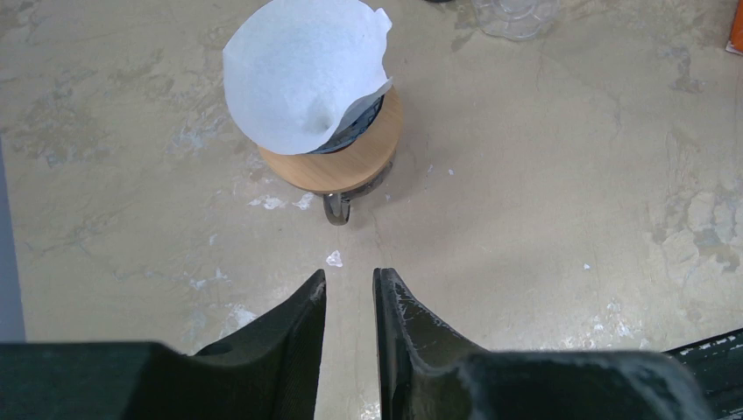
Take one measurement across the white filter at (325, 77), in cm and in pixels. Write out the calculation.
Actual size ≈ 10.0 cm
Opposite edges: (223, 77), (386, 77)
Size in pixels = 386 − 223 = 163 px
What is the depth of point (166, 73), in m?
0.435
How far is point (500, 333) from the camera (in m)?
0.368
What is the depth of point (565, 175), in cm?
39.0
